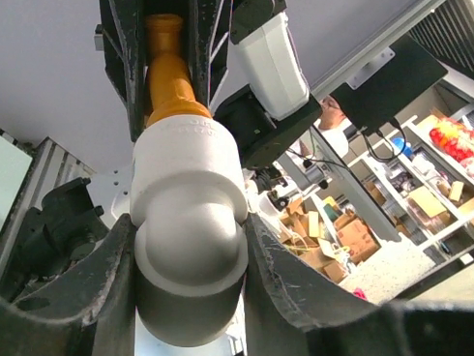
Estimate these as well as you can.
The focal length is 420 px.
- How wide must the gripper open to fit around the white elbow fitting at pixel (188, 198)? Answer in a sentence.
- I'd estimate 3.0 cm.
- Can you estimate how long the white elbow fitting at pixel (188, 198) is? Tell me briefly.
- About 7.2 cm.
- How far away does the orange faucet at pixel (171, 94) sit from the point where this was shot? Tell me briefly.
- 17.7 cm or so.
